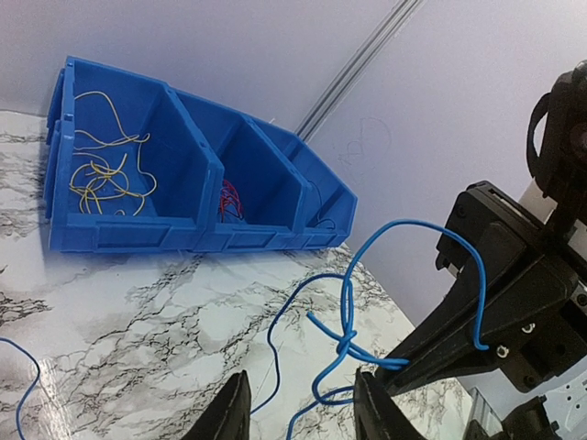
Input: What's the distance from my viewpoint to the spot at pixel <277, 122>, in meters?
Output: The spot at pixel <277, 122> sits about 0.710 m away.
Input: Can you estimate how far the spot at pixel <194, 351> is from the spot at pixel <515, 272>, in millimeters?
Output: Approximately 257 mm.
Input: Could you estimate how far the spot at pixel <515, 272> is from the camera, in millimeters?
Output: 102 mm, roughly.
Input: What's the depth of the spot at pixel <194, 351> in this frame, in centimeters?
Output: About 25.6 cm.
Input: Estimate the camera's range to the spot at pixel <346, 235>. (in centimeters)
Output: About 53.5 cm from the camera.
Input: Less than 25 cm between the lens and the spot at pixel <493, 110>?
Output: no
